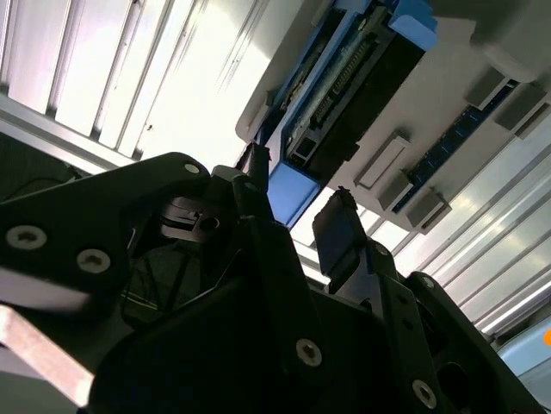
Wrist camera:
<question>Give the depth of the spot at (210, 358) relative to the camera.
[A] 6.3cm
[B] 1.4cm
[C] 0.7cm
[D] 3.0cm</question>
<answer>[A]</answer>
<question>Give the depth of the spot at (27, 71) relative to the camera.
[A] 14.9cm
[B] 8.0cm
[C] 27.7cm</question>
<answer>[C]</answer>
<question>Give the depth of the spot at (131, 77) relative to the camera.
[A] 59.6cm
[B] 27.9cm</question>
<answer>[B]</answer>
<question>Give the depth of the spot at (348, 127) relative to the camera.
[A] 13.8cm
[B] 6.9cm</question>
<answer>[A]</answer>
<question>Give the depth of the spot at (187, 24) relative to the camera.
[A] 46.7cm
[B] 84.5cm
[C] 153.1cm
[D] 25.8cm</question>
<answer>[D]</answer>
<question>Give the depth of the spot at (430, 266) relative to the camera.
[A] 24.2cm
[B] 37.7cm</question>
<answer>[B]</answer>
